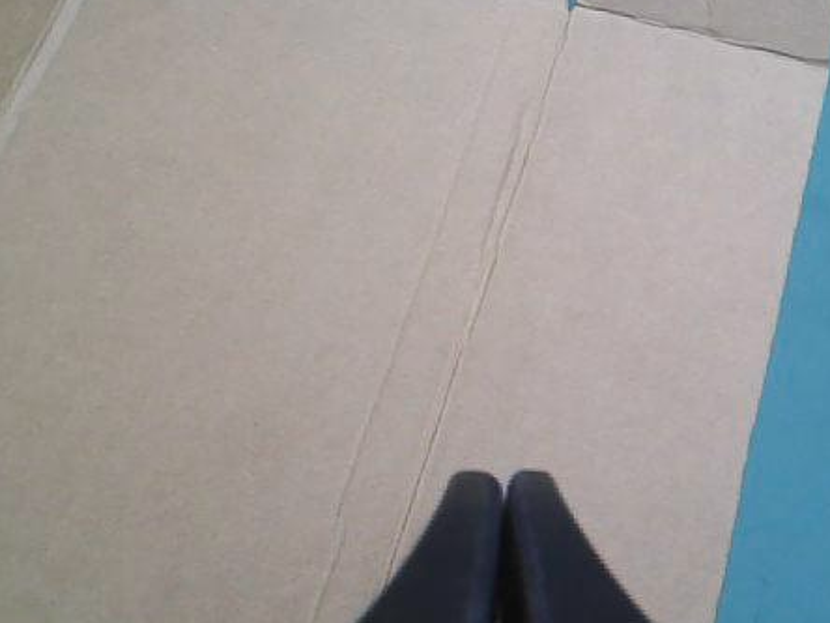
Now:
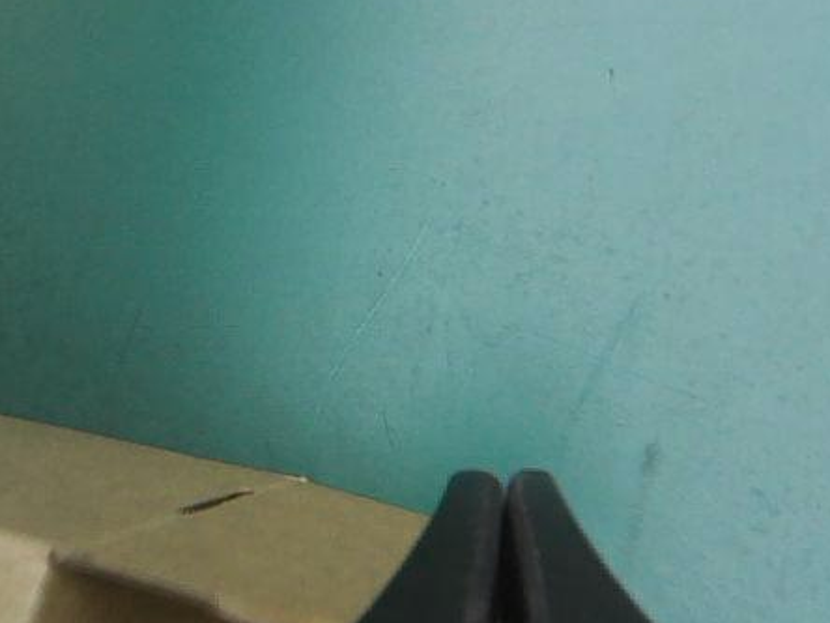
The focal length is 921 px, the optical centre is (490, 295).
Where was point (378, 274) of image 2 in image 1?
out of view
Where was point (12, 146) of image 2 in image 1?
out of view
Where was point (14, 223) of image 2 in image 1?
out of view
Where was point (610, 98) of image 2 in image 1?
out of view
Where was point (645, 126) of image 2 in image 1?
out of view
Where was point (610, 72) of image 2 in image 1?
out of view
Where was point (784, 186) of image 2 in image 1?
out of view
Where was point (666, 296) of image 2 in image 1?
out of view
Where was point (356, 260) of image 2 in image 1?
out of view
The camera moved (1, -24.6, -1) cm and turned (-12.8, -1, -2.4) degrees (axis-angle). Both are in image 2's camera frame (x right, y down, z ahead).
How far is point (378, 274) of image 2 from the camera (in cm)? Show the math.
Same point in image 1: out of view, so can't triangulate
Depth by eye: about 34.2 cm
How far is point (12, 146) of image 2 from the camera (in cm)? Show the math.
Same point in image 1: out of view, so can't triangulate
Depth by eye: about 35.1 cm
